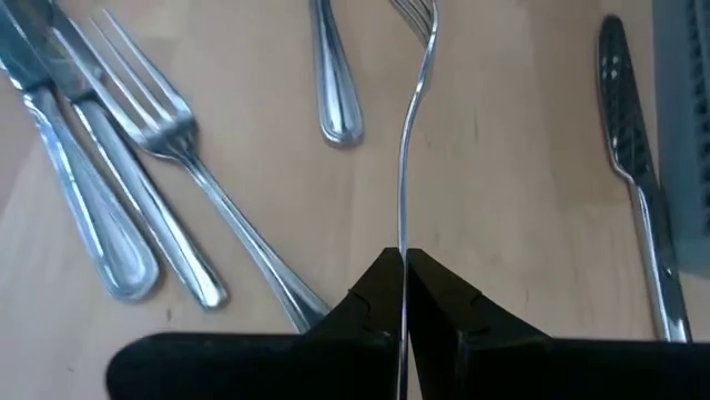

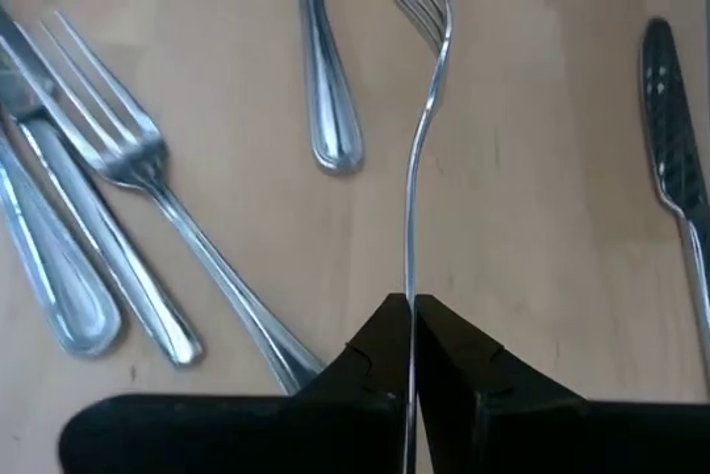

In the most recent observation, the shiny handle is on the left.
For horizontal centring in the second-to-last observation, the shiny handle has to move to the right.
